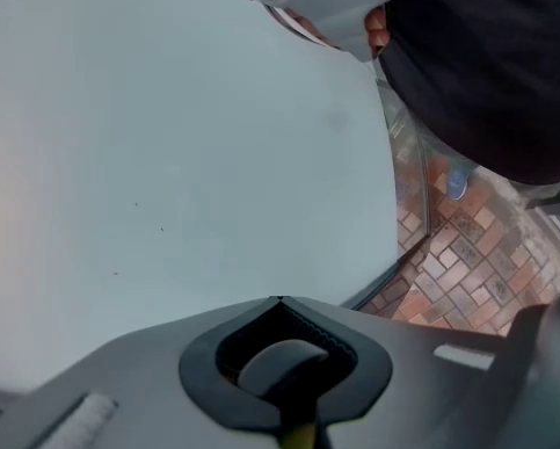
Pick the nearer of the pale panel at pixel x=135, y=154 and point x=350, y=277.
The pale panel at pixel x=135, y=154.
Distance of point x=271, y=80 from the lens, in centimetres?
18.4 centimetres.
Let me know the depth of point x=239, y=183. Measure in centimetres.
18.1 centimetres.
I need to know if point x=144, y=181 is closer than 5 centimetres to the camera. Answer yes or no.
No.
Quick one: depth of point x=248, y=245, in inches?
7.8 inches.
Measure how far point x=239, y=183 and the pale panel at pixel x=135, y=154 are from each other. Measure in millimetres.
103 millimetres.
